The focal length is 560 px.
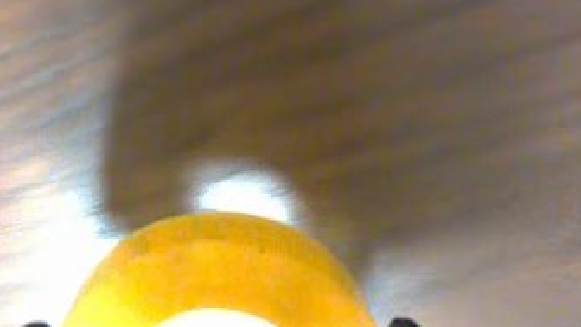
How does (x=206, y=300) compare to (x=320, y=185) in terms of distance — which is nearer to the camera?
(x=206, y=300)

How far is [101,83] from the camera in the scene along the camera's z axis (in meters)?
0.10

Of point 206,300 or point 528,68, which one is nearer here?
point 206,300

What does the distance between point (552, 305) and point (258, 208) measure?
0.06 m

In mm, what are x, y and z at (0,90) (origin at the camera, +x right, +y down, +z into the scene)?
(-56, -14, 102)

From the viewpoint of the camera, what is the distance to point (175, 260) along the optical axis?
0.08 metres

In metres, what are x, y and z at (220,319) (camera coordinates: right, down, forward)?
(-0.010, 0.021, 0.077)

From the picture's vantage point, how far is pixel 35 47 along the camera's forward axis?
9.9cm

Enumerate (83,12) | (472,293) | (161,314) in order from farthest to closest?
(472,293) > (83,12) > (161,314)

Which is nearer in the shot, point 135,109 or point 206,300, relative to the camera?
point 206,300

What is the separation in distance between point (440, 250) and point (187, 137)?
0.05 meters

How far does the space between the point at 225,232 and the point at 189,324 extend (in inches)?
0.55

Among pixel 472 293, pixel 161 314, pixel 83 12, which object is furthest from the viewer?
pixel 472 293

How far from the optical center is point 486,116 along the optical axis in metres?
0.11

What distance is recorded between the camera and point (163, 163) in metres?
0.11

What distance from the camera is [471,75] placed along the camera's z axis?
0.338 feet

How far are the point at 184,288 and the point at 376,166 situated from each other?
0.157 feet

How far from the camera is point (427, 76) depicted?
103mm

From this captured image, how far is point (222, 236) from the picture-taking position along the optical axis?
0.08 meters

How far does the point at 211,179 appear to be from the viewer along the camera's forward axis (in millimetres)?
110

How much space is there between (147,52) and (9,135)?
0.111 feet

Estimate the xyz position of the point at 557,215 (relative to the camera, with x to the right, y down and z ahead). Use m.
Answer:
(0.050, 0.010, 0.113)
